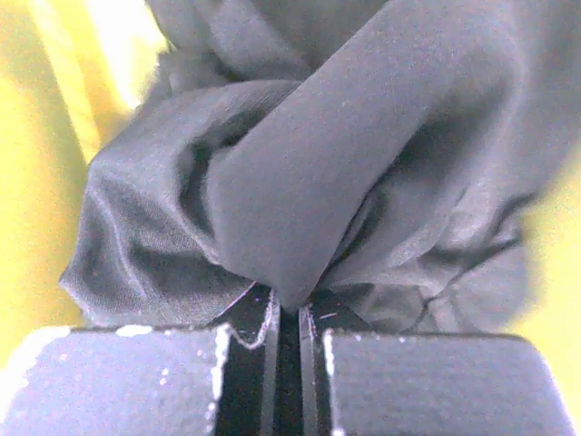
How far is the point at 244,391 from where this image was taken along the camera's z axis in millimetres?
48

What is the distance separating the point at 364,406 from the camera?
32 mm

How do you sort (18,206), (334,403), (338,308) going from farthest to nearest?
(18,206) > (338,308) > (334,403)

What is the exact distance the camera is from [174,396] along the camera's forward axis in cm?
3.2

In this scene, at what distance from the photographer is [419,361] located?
0.034 metres

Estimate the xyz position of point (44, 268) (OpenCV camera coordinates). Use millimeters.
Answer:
(-120, 25, 170)

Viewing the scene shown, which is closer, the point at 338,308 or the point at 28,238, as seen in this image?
the point at 338,308

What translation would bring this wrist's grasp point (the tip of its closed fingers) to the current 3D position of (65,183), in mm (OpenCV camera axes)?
(-113, -33, 27)

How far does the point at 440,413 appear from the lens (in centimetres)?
3.1

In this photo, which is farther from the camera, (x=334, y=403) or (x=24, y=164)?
(x=24, y=164)

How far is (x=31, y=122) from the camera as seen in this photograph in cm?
15.9

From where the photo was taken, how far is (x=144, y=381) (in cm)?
3.3

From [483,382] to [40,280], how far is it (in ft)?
0.637

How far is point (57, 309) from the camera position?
177 millimetres

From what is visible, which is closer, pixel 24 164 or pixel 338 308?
pixel 338 308

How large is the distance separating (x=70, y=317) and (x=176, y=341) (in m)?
0.186

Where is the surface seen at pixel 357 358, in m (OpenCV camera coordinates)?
(0.006, 0.014, 0.034)

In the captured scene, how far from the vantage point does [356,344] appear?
0.115 feet

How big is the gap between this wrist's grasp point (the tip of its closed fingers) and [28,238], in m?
0.121

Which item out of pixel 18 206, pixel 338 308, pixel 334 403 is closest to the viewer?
pixel 334 403

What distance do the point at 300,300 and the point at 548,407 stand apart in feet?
0.228

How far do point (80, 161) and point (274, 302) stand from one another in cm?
14.6

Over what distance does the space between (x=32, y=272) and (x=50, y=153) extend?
0.185 ft

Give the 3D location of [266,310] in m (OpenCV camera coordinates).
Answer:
(-0.007, 0.023, 0.090)

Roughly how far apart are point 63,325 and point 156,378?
0.185 meters

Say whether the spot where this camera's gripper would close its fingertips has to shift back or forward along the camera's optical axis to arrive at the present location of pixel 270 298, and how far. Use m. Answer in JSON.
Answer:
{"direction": "back", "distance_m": 0.052}

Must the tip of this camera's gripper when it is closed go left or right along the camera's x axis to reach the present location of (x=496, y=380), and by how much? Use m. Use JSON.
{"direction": "right", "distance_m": 0.020}
